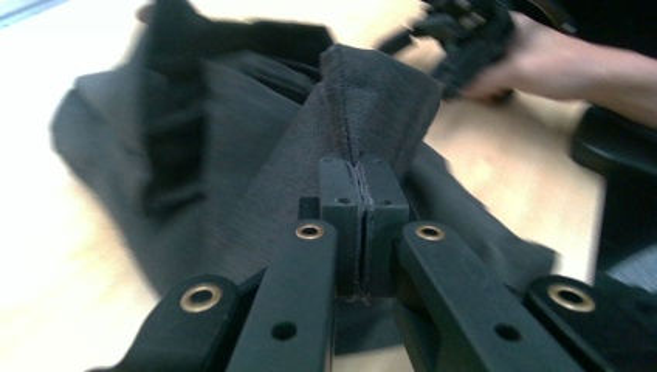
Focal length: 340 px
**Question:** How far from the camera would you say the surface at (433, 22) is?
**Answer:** 12.4 inches

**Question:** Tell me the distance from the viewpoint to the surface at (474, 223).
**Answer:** 9.9 inches

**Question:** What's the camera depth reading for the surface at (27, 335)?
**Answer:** 8.2 inches

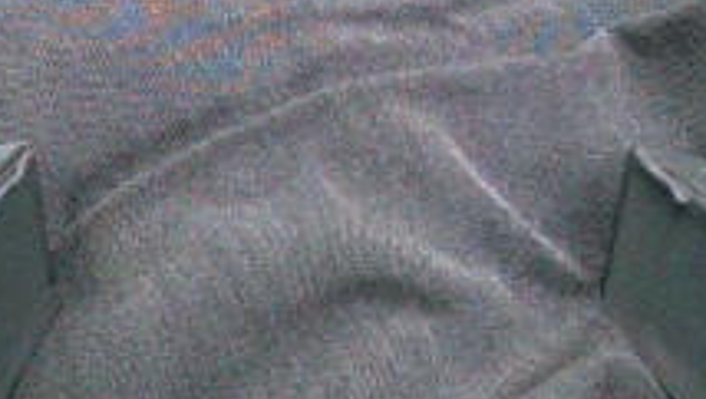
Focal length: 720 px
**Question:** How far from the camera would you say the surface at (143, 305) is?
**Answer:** 4.0 inches

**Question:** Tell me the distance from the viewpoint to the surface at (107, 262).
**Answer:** 4.3 inches

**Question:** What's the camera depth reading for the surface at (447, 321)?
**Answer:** 4.5 inches

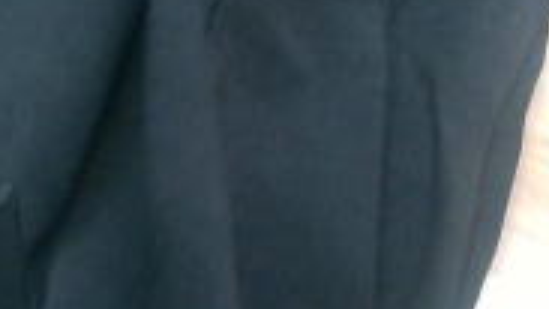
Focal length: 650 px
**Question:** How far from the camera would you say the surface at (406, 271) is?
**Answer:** 6.6 inches

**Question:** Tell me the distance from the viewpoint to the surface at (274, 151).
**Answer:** 7.3 inches

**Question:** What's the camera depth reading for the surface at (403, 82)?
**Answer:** 7.7 inches

